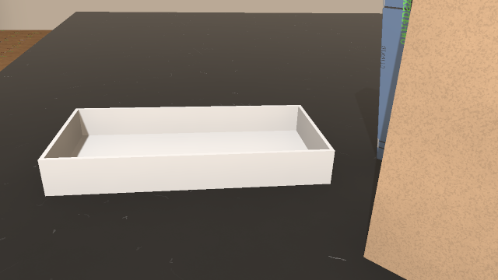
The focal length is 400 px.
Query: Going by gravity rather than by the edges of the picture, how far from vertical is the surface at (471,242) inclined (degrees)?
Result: 0 deg
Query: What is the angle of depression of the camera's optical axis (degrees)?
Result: 24 deg
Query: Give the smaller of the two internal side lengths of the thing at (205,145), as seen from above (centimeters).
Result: 8.1 centimetres
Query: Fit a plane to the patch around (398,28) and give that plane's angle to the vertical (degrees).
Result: 16 deg
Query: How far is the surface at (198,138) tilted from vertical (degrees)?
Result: 90 deg
